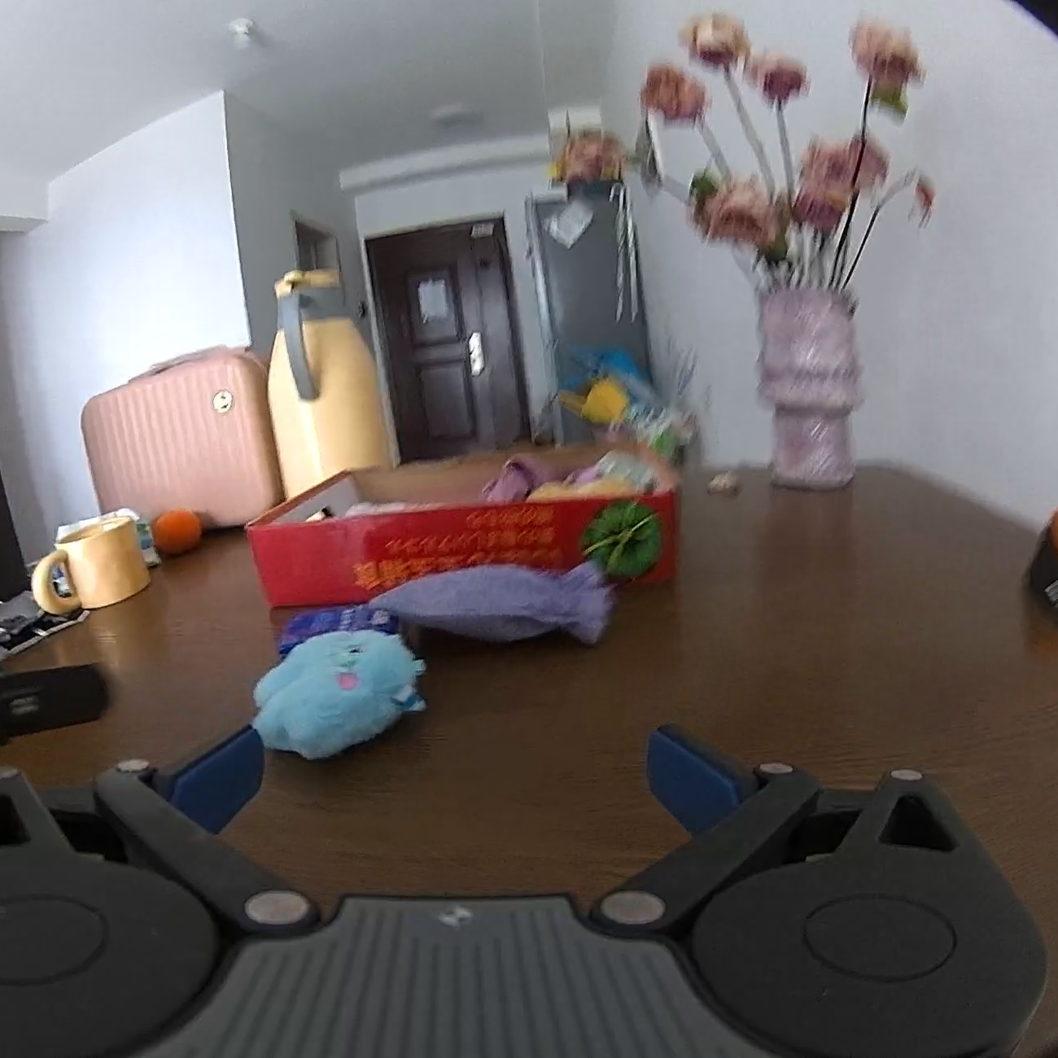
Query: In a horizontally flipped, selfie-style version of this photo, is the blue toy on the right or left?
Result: right
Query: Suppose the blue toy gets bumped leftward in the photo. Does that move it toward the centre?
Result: no
